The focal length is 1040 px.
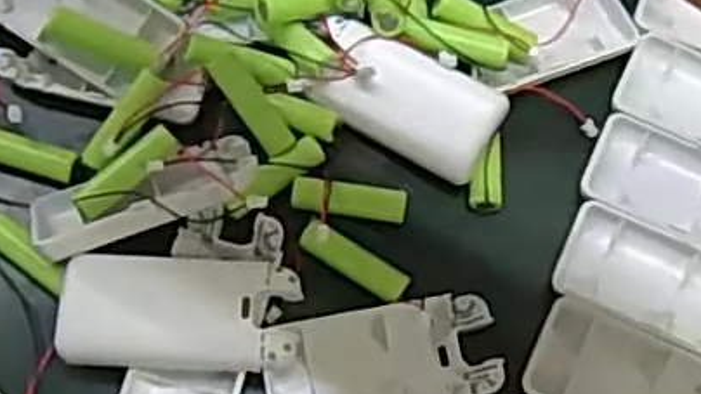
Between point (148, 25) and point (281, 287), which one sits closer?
point (281, 287)

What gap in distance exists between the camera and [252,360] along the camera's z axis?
0.412 meters

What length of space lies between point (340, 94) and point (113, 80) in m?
0.103

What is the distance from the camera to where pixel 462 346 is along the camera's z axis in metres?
0.437

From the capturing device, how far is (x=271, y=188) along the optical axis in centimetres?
44.9

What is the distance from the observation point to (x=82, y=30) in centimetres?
45.5

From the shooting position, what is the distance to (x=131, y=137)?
450 mm

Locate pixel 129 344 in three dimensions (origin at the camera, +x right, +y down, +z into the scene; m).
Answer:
(-0.088, 0.059, 0.415)

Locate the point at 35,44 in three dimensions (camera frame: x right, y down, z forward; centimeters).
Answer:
(-14.0, -6.8, 46.2)

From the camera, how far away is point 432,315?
43.6cm

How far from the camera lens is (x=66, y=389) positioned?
42.7 cm

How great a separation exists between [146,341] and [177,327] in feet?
0.044

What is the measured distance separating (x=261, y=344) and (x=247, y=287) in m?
0.024

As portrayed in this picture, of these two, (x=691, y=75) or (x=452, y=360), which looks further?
(x=691, y=75)

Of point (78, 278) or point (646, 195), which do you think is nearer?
point (78, 278)

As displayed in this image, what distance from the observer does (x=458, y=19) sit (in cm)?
47.3

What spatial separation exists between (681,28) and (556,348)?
0.565 ft

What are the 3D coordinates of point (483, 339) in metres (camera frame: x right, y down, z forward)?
(0.056, 0.060, 0.437)

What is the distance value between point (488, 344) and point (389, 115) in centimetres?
10.8

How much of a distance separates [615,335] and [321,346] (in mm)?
123

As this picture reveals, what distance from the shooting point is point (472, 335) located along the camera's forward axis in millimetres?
438
